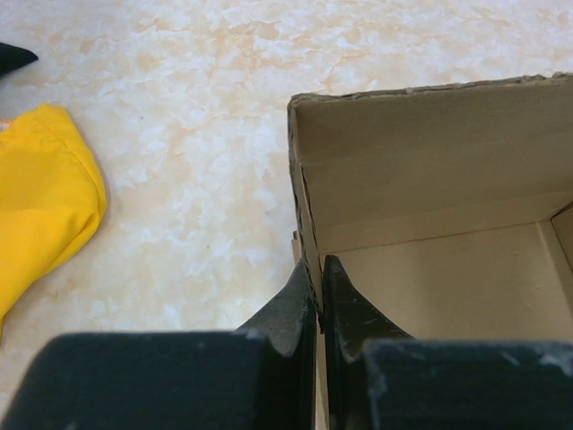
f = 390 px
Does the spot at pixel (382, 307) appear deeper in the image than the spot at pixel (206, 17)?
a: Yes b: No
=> b
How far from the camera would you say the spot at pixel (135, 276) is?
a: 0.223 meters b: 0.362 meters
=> b
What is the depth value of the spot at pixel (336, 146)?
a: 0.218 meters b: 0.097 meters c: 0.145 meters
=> c
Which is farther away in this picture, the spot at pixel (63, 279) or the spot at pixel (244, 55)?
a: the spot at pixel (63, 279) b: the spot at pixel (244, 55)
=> b
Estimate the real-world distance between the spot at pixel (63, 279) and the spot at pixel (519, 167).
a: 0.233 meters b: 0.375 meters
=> b
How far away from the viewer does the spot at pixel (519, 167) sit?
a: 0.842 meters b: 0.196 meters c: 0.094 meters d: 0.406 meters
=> b
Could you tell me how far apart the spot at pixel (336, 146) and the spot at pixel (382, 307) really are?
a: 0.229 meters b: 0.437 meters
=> a
